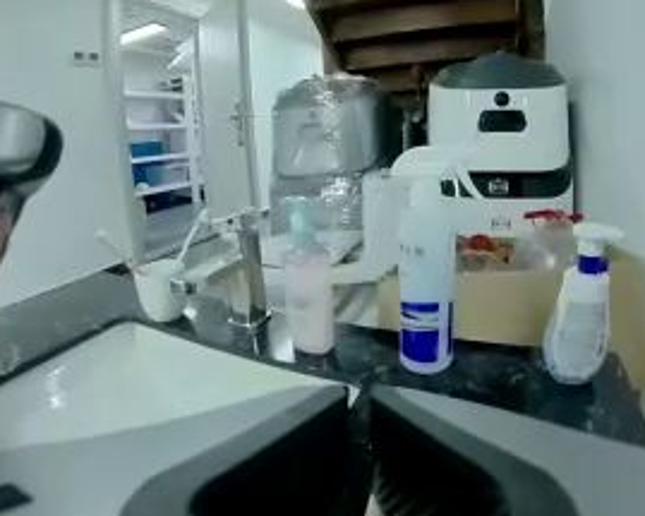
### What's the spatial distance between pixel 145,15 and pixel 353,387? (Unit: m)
3.716 meters

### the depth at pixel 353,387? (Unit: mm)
401 millimeters

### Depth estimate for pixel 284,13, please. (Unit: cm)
336.3 centimeters

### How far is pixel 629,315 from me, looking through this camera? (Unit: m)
0.576 meters

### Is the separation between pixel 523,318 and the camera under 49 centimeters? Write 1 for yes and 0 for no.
0

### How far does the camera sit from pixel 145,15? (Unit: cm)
275.2 centimeters

